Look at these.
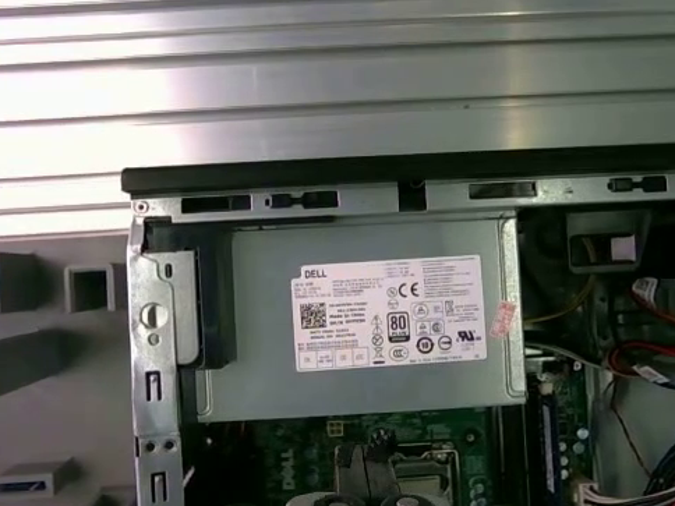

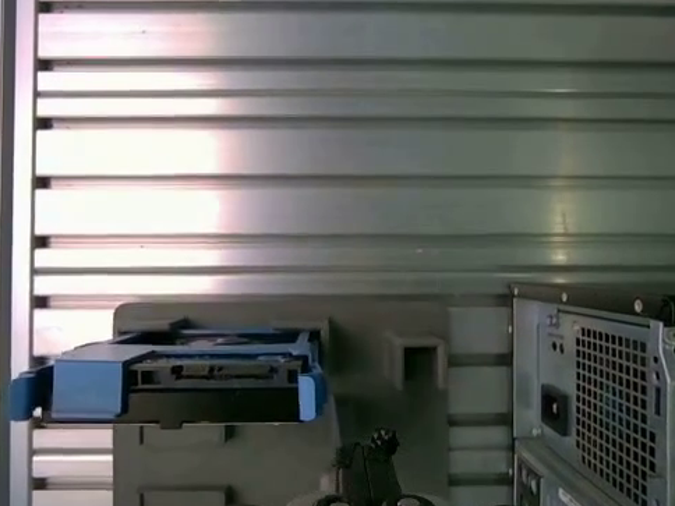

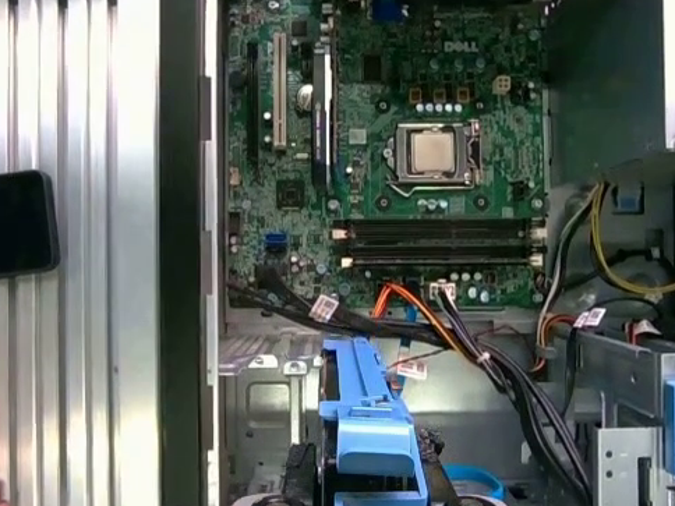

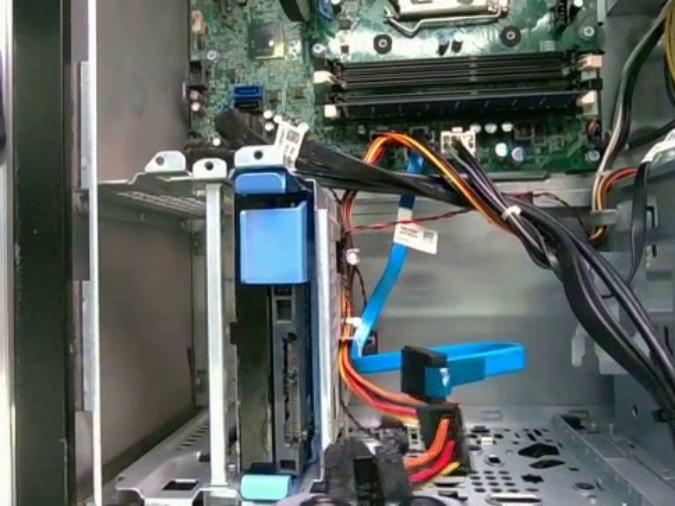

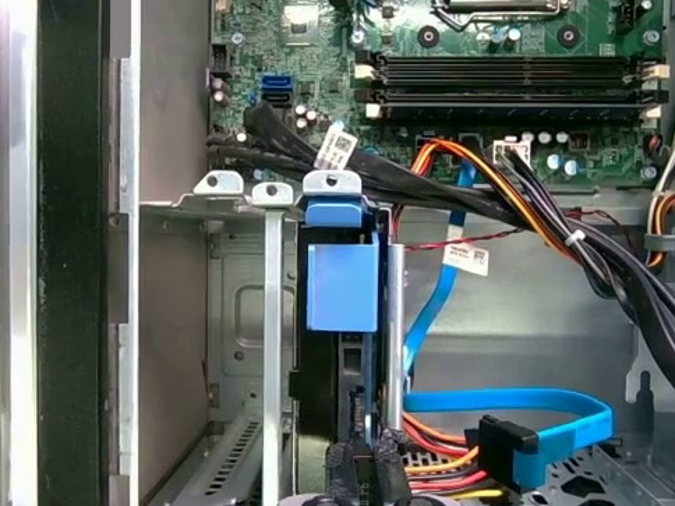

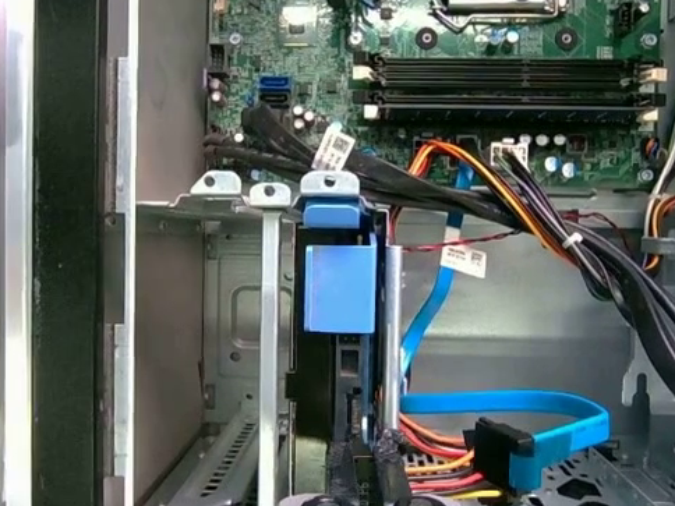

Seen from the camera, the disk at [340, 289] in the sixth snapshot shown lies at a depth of 16.5 centimeters.
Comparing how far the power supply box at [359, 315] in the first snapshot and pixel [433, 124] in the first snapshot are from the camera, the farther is pixel [433, 124] in the first snapshot.
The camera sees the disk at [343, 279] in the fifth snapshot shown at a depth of 16.6 centimeters.
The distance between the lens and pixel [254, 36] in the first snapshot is 38.2 centimeters.
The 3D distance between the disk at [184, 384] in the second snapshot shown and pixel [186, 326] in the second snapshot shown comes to 15.0 centimeters.
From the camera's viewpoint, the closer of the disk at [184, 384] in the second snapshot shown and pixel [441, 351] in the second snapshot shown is the disk at [184, 384] in the second snapshot shown.
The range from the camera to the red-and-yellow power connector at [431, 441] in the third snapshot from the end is 18.8 centimeters.
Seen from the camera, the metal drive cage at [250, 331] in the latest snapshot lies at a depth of 32.1 centimeters.
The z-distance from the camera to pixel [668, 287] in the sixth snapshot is 26.6 centimeters.
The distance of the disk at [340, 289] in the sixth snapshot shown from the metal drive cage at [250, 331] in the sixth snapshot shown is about 16.8 centimeters.
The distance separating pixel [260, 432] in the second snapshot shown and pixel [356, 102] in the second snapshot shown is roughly 22.5 centimeters.
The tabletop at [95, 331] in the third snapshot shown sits 43.4 centimeters from the camera.
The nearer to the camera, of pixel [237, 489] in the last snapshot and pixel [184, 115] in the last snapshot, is pixel [237, 489] in the last snapshot.
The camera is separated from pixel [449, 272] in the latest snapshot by 25.9 centimeters.
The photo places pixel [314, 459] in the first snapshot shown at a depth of 35.7 centimeters.
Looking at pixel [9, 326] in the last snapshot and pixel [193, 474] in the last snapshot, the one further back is pixel [9, 326] in the last snapshot.
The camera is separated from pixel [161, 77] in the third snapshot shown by 26.6 centimeters.
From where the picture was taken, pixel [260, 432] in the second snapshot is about 35.1 centimeters away.
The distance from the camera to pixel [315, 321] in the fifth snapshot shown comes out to 16.6 centimeters.
